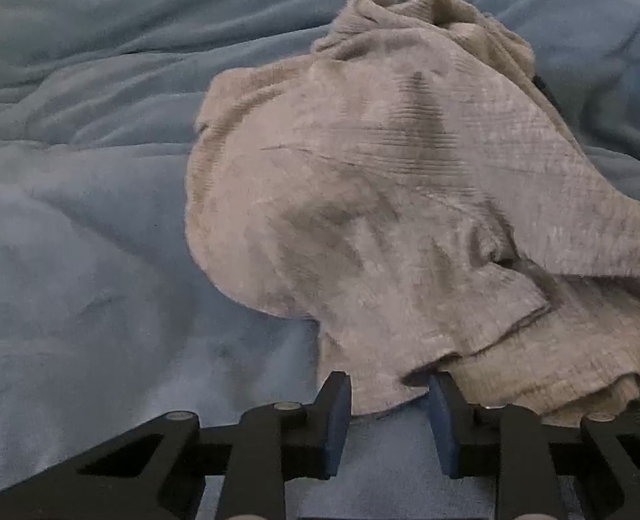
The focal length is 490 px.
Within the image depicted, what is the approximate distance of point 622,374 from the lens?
13.0cm

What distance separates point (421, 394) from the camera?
0.594 feet

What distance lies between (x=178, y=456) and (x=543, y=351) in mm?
119

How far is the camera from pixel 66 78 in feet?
1.695

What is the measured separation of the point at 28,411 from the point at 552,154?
0.237m

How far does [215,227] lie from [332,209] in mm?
76

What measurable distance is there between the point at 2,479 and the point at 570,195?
248 mm

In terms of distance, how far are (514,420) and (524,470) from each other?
2.0 centimetres

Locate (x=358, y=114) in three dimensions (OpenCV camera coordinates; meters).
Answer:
(0.014, -0.059, 0.193)

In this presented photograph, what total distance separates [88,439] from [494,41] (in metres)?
0.251

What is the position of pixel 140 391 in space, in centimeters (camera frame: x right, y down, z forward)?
(-8.2, 5.8, 20.6)

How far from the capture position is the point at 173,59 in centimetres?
47.5

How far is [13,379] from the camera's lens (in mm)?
194

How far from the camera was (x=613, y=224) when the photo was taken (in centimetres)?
14.5

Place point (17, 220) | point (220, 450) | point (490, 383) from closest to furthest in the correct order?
point (220, 450), point (490, 383), point (17, 220)

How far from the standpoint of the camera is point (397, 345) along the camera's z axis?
17.6 cm

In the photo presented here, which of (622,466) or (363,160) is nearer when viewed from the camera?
(622,466)

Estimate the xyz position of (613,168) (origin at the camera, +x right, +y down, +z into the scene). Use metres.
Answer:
(0.195, -0.063, 0.284)

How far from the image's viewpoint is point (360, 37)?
22.4 centimetres

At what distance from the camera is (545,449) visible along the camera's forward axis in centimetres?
7.6

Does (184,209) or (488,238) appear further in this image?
(184,209)

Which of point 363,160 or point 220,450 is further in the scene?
point 363,160

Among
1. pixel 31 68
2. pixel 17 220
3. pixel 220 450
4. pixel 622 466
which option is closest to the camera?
pixel 622 466
